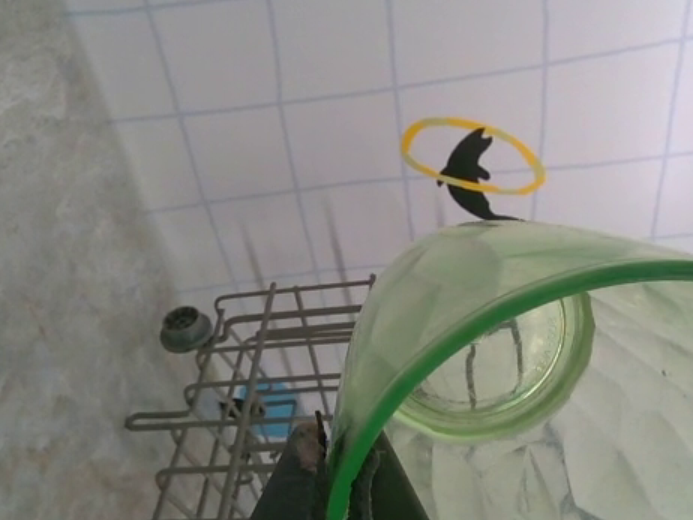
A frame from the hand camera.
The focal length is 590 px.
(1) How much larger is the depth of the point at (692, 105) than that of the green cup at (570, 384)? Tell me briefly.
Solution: Something like 243 millimetres.
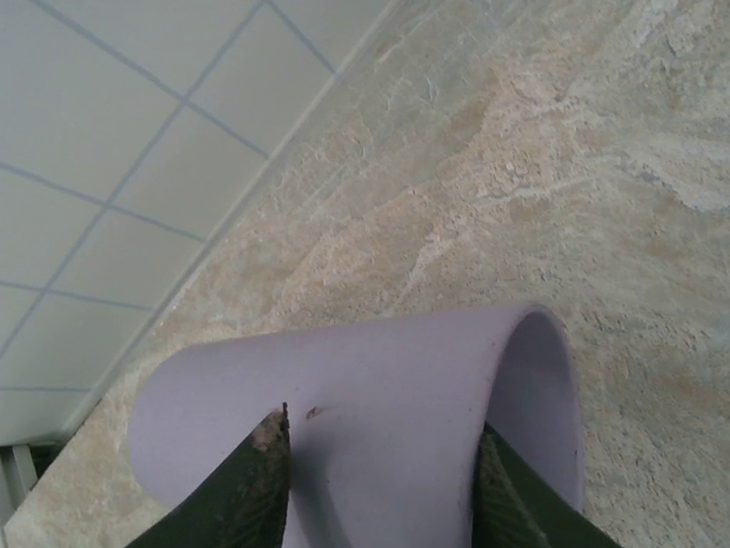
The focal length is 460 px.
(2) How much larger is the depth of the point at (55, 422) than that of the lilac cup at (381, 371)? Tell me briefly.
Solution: Something like 240 millimetres.
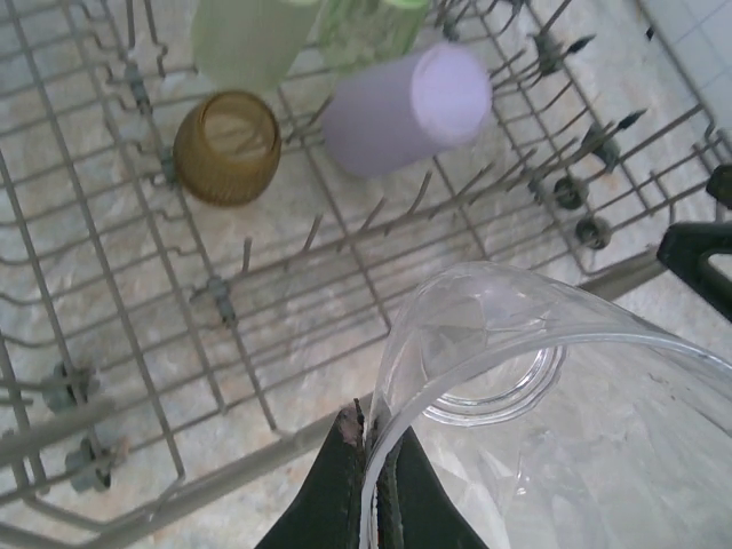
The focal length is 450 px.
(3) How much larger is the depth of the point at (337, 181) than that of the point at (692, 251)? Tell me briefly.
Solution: Something like 259 millimetres.
